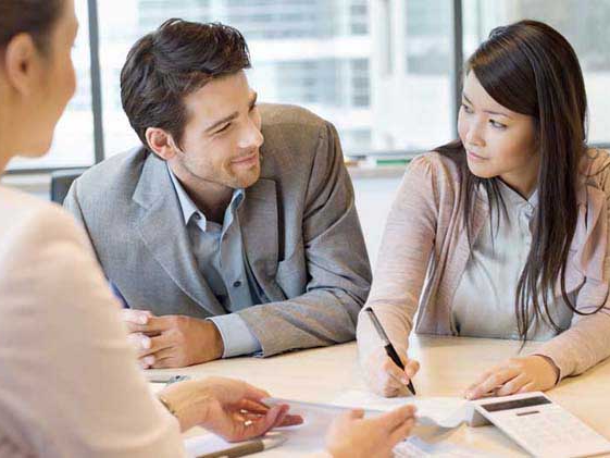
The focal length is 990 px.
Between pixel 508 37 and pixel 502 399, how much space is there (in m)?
0.71

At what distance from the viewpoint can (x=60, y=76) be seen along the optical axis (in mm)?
954

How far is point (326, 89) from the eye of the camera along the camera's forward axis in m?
4.43

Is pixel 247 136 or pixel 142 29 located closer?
pixel 247 136

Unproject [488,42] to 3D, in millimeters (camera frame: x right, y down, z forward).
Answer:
(347, -351, 1887)

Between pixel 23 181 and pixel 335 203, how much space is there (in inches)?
96.2

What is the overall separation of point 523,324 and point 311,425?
65cm

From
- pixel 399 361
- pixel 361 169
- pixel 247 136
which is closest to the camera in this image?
pixel 399 361

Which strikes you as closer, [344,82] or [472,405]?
[472,405]

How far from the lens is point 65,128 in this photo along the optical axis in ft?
14.2

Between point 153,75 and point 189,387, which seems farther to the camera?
point 153,75

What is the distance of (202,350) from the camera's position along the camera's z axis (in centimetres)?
181

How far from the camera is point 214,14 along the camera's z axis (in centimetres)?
431

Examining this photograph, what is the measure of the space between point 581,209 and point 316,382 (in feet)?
2.03

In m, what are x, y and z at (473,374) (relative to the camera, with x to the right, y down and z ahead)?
(0.28, 0.25, 1.68)

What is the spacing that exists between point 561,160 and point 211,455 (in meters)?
0.91

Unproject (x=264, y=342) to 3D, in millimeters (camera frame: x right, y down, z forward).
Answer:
(-74, 209, 1831)

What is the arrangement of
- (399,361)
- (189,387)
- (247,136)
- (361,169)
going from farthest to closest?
(361,169), (247,136), (399,361), (189,387)

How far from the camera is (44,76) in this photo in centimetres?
93

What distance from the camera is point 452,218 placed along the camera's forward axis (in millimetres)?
1980

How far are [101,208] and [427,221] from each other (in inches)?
26.7

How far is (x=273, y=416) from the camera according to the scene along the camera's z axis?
1427mm

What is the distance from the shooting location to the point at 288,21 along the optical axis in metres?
4.36
